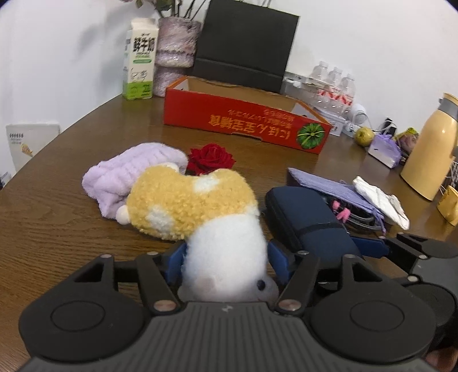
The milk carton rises 221 mm from the tabletop.
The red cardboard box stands 72 mm high.
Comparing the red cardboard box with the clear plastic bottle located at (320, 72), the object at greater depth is the clear plastic bottle.
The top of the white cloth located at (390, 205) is 36 mm above the tabletop.
